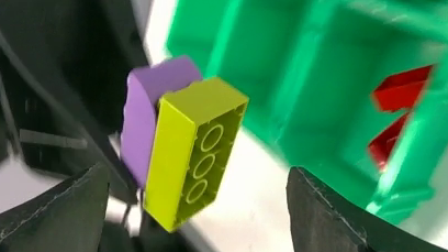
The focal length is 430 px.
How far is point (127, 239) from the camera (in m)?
0.607
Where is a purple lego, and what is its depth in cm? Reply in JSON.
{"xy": [148, 83], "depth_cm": 17.3}
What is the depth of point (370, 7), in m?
0.308
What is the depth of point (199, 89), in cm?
17.3
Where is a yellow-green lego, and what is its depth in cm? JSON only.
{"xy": [199, 120], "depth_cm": 15.9}
